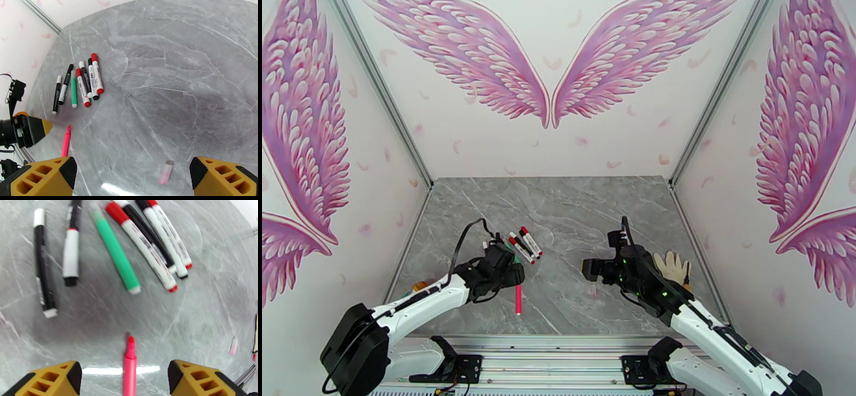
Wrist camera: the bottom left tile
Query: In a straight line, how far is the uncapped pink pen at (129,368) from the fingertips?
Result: 2.5 inches away.
